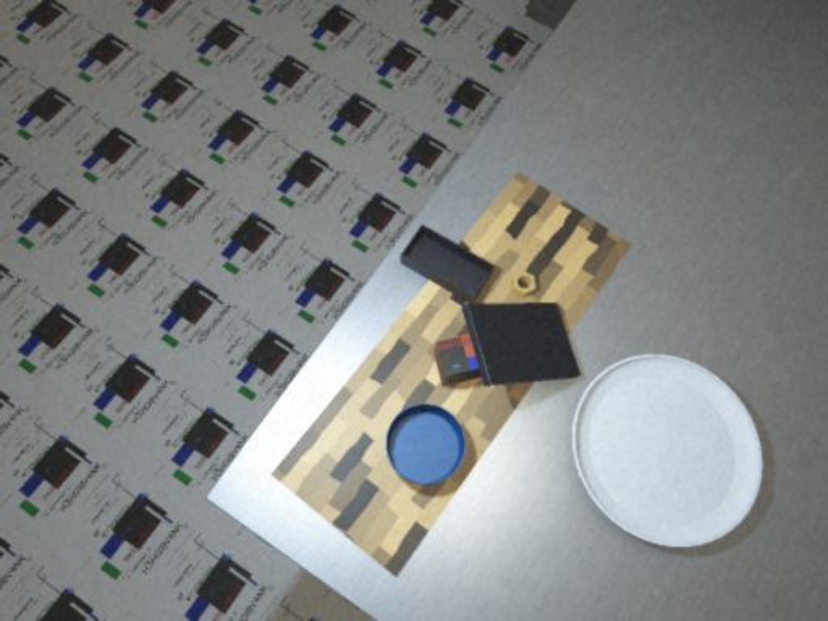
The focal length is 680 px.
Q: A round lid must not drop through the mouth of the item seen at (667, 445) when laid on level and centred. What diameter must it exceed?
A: 253mm
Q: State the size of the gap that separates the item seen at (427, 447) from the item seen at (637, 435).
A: 148mm
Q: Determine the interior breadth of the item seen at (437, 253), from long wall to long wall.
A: 57mm
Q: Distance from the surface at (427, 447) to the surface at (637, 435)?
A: 294mm
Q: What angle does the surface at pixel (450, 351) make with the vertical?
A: 89 degrees
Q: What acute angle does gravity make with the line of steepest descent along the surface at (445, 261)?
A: 89 degrees
